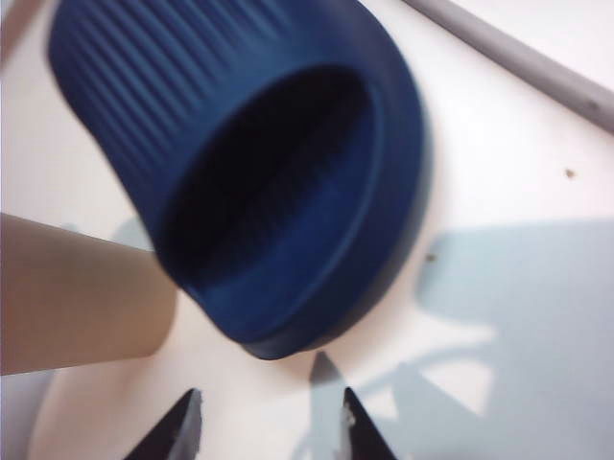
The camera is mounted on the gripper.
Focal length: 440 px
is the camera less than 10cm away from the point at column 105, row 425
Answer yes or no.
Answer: No.
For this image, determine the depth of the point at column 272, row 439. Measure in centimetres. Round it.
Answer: 16cm.
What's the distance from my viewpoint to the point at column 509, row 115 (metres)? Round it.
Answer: 0.13m.
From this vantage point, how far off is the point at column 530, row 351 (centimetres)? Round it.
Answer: 11cm.
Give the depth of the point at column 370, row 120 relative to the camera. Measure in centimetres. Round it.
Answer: 13cm.
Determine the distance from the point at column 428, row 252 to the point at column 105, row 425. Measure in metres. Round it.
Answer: 0.20m.
